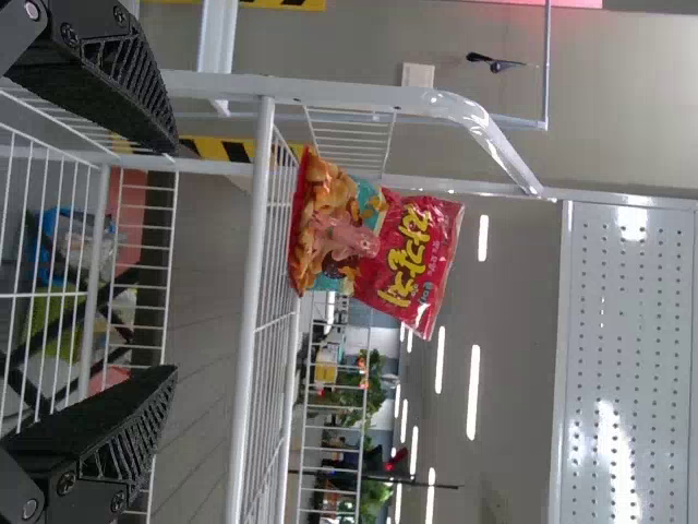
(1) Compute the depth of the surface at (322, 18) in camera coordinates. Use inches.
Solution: 64.4
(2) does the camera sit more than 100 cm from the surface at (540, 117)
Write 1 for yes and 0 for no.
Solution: 1
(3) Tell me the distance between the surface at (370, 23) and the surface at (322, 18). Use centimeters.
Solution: 18.6
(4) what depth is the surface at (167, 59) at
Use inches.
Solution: 54.9
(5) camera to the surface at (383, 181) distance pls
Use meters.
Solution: 0.566
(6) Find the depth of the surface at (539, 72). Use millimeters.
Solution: 1579
